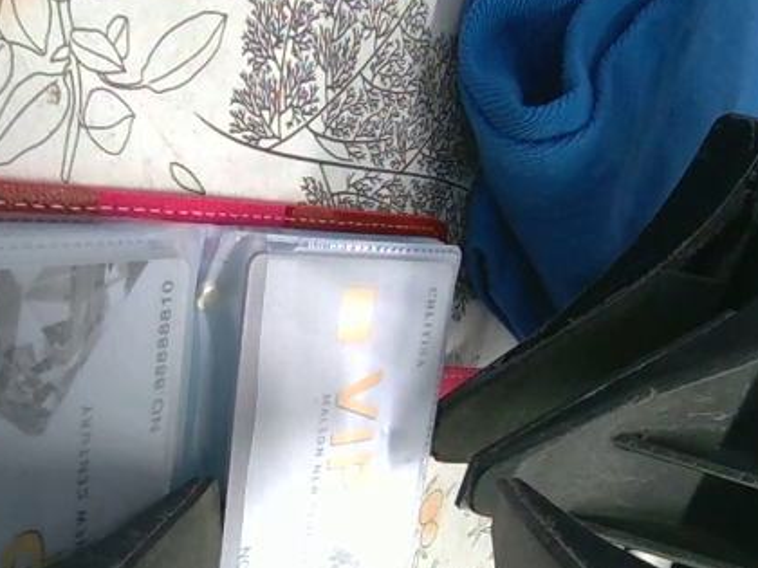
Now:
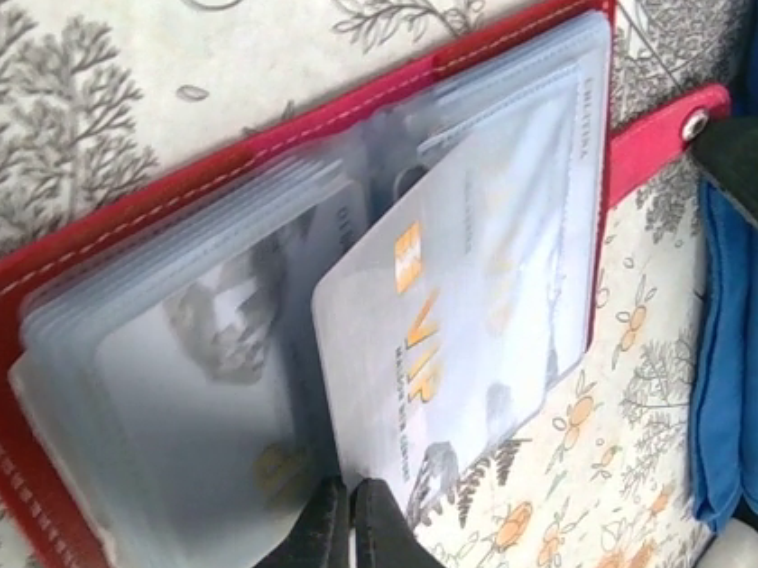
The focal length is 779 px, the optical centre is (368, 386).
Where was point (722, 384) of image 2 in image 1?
hidden
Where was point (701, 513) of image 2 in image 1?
hidden
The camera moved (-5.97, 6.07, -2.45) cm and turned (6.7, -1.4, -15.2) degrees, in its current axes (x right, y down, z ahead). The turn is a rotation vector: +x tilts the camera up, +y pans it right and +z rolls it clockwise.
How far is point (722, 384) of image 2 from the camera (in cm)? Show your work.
Match in image 1: hidden, so can't triangulate
Depth ≈ 32.3 cm
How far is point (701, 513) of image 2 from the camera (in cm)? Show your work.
Match in image 1: hidden, so can't triangulate
Depth ≈ 38.8 cm
